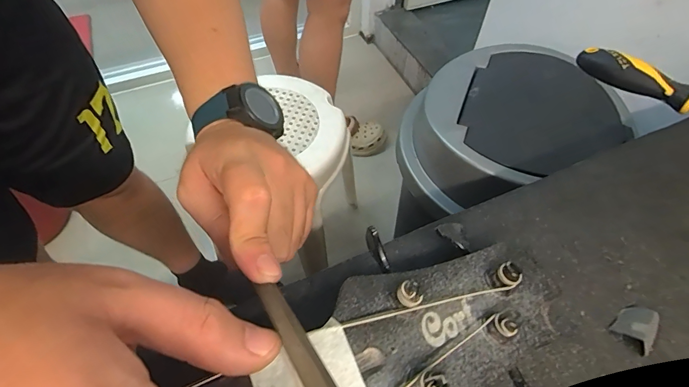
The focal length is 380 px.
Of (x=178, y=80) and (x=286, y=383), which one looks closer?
(x=286, y=383)

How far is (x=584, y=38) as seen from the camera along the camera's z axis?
821 millimetres

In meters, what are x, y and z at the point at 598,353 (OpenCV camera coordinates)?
(0.154, 0.097, 0.227)

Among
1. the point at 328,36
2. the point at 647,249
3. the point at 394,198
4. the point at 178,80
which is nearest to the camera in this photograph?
the point at 647,249

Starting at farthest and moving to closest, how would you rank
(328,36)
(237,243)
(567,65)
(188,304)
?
1. (328,36)
2. (567,65)
3. (237,243)
4. (188,304)

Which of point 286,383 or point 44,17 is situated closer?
point 286,383

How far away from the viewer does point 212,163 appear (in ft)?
0.75

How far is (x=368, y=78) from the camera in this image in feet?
5.47

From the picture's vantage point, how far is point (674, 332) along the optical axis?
0.764ft

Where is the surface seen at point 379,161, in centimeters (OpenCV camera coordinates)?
(12.8, -11.7, 137.2)

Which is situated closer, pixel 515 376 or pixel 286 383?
pixel 286 383

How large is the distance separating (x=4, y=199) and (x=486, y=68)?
2.475 feet

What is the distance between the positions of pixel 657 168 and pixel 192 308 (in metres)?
0.36

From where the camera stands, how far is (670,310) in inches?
9.48

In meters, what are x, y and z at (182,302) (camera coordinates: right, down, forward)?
(-0.062, 0.042, 0.144)

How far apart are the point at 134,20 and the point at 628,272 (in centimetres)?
289.0

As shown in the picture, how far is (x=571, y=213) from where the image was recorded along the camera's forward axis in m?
0.28

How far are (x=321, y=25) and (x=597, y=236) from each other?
0.98 m

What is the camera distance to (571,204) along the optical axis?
283mm

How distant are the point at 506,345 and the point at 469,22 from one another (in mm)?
1496

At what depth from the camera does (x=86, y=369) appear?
4.27 inches

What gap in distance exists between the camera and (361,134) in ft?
4.18

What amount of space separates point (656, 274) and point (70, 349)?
0.33 m
